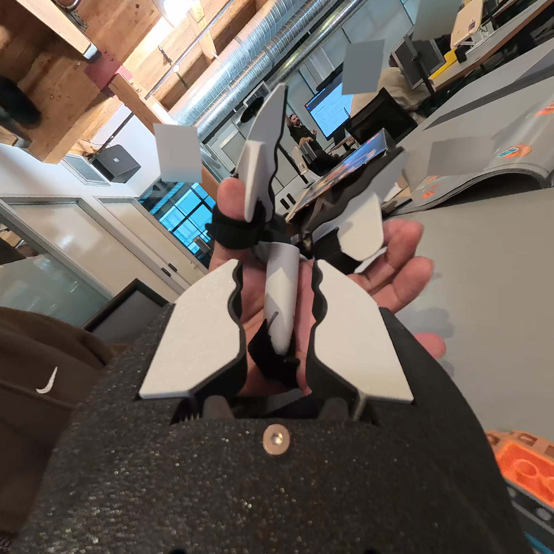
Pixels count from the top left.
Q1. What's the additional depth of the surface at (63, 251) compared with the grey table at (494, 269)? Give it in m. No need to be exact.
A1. Approximately 1.9 m.

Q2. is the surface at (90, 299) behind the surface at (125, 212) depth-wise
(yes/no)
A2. no

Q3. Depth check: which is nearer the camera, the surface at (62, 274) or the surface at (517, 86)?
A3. The nearer one is the surface at (517, 86).

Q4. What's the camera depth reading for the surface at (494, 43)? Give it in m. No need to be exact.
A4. I'd say 1.6 m.

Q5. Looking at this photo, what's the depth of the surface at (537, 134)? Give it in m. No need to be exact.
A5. The depth is 0.2 m.

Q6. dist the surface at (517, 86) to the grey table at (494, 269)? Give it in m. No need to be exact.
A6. My estimate is 0.5 m.

